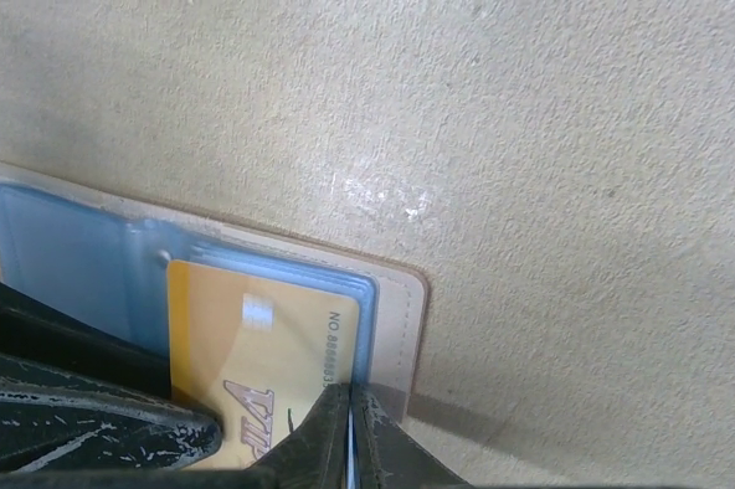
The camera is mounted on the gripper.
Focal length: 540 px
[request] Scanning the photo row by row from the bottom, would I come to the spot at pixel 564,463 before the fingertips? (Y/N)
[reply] Y
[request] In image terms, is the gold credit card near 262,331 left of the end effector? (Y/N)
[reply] Y
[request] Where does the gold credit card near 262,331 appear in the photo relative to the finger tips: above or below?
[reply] above
